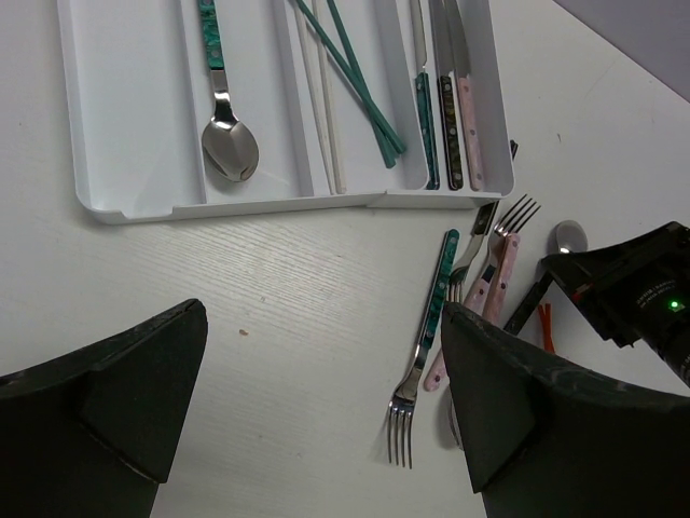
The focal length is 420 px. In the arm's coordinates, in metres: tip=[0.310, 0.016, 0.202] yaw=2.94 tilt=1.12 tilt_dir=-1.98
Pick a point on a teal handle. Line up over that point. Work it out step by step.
Teal handle: at (209, 24)
Going straight down, the gripper lands at: (236, 329)
Error right in the image ≈ -0.037 m
Error up in the image ≈ 0.240 m
Image right, in the arm's axes = (cos(yaw), sin(yaw)) = (cos(2.94), sin(2.94)) = (-0.980, 0.200)
Image up, in the arm's axes = (-sin(yaw), cos(yaw)) = (-0.200, -0.980)
Move = error right × image right + error up × image up = -0.037 × (-0.980, 0.200) + 0.240 × (-0.200, -0.980) = (-0.012, -0.243) m
Target = tip + move = (0.310, 0.016) + (-0.012, -0.243) = (0.298, -0.227) m
Length of the move = √((-0.012)² + (-0.243)²) = 0.243 m
Lined up already (within 0.02 m)? 0.243 ≥ 0.02, so no
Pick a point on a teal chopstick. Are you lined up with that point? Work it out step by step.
Teal chopstick: at (389, 132)
Going straight down, the gripper lands at: (236, 329)
Error right in the image ≈ 0.122 m
Error up in the image ≈ 0.174 m
Image right, in the arm's axes = (cos(yaw), sin(yaw)) = (cos(2.94), sin(2.94)) = (-0.980, 0.200)
Image up, in the arm's axes = (-sin(yaw), cos(yaw)) = (-0.200, -0.980)
Move = error right × image right + error up × image up = 0.122 × (-0.980, 0.200) + 0.174 × (-0.200, -0.980) = (-0.154, -0.146) m
Target = tip + move = (0.310, 0.016) + (-0.154, -0.146) = (0.156, -0.130) m
Length of the move = √((-0.154)² + (-0.146)²) = 0.212 m
Lined up (within 0.02 m)? 0.212 ≥ 0.02, so no
